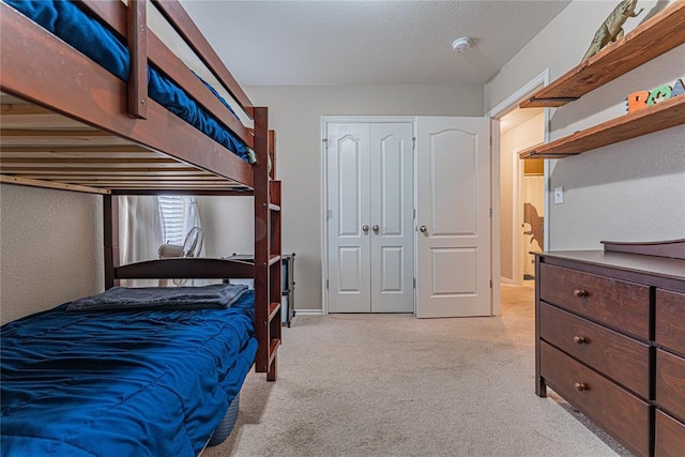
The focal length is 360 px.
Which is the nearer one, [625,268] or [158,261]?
[625,268]

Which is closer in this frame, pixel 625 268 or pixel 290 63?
pixel 625 268

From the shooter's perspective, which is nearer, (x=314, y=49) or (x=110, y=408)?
(x=110, y=408)

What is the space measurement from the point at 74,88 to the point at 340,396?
185cm

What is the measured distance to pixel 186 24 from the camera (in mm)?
1042

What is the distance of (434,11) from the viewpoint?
8.06 feet

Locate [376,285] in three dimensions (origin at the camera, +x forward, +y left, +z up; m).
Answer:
(3.81, -0.36, -0.61)

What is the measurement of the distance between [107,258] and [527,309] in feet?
12.9

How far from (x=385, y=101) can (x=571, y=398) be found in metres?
3.09

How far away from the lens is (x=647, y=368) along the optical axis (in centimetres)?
124

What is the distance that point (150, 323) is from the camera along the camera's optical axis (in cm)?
147

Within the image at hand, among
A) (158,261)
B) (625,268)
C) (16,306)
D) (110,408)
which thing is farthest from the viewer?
(158,261)

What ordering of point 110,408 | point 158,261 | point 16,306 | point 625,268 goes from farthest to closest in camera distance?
point 158,261, point 16,306, point 625,268, point 110,408

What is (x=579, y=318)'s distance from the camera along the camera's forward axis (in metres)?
1.61

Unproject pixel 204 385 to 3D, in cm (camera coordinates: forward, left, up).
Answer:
(109, 42, -48)

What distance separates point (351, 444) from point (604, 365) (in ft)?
3.60

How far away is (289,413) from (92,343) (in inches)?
38.9

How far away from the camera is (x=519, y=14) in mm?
2490

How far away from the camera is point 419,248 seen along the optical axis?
362cm

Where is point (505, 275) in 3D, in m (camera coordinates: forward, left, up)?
(5.63, -2.58, -0.74)

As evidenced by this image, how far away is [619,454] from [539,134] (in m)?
4.18

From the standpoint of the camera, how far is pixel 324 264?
3.79 meters

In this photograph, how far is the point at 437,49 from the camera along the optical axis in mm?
3012
